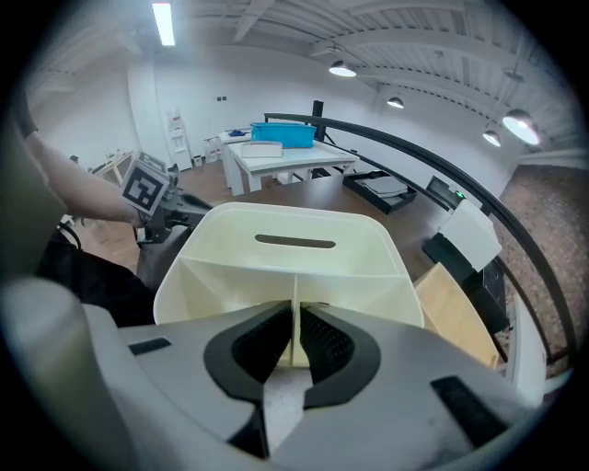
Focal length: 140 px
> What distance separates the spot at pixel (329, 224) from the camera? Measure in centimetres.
18.0
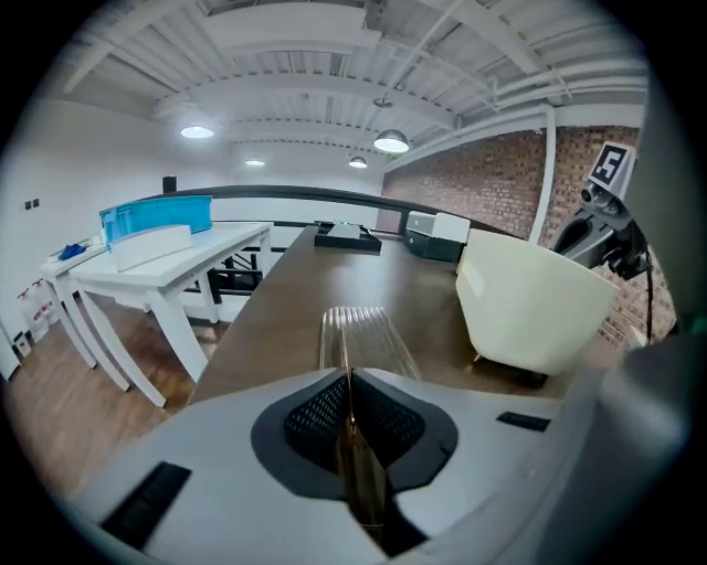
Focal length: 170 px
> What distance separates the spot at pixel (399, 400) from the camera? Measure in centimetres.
6.2
